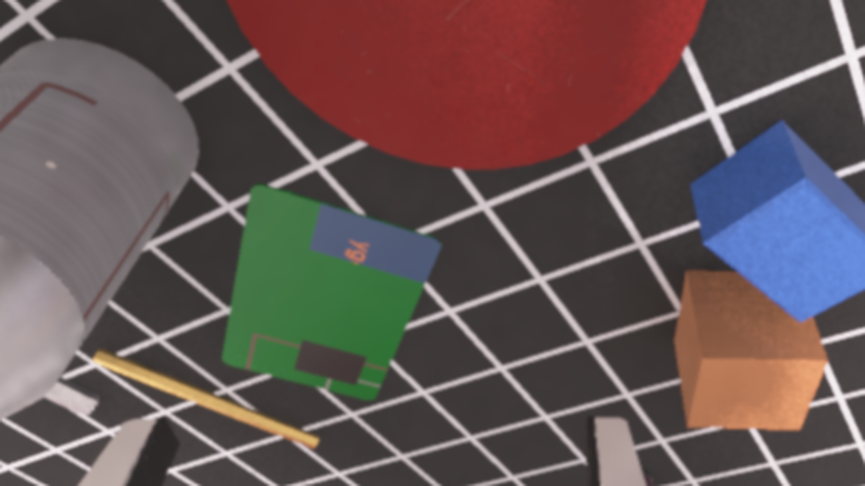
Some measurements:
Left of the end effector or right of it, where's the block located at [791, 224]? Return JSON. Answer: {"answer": "right"}
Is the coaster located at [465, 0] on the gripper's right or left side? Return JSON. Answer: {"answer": "right"}
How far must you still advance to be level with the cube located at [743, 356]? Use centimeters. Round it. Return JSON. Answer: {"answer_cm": 5}
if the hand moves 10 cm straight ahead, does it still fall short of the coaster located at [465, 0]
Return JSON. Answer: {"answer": false}
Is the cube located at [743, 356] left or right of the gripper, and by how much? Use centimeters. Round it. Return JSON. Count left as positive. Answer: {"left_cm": -8}
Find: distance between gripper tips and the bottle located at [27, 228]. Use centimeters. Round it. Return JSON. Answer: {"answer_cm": 7}
